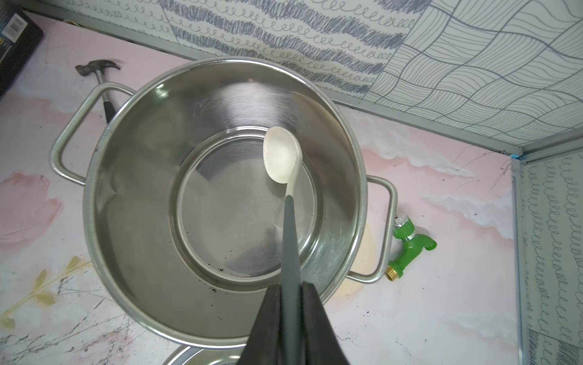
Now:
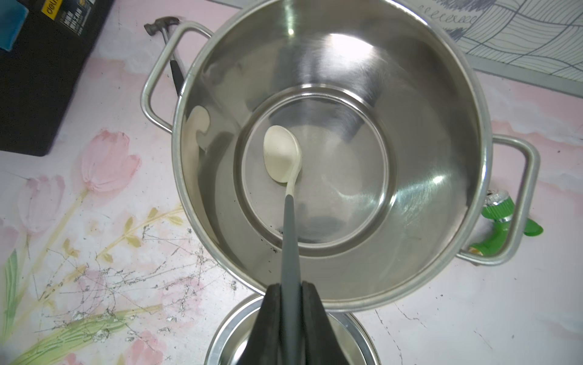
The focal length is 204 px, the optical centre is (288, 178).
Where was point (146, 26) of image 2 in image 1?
[77, 67]
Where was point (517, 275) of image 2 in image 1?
[424, 284]
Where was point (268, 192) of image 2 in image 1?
[206, 229]
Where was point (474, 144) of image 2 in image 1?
[356, 186]
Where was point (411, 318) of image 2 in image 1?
[343, 338]
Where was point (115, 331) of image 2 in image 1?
out of view
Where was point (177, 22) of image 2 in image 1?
[113, 65]
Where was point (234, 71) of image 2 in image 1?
[161, 122]
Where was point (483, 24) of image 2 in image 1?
[380, 84]
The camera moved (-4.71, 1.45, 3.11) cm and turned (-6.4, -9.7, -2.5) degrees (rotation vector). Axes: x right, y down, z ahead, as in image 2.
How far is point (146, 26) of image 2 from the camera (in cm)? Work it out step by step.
In image 1: (77, 67)
Lens distortion: small, but non-square pixels can throw off triangulation
Depth by eye ≈ 37.5 cm
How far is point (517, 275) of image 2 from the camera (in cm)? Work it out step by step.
In image 1: (424, 284)
Lens distortion: small, but non-square pixels can throw off triangulation
Depth by eye ≈ 30.0 cm
